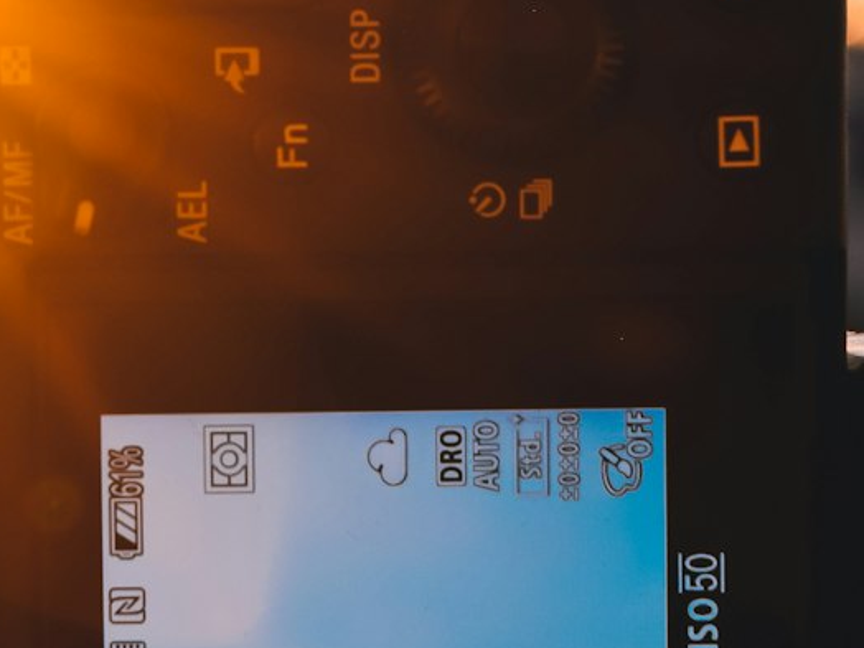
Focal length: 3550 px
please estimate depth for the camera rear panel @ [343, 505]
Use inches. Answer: The z-distance from the camera to the camera rear panel @ [343, 505] is 10.3 inches.
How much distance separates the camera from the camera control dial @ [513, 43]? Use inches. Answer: The camera sees the camera control dial @ [513, 43] at a depth of 10.3 inches.
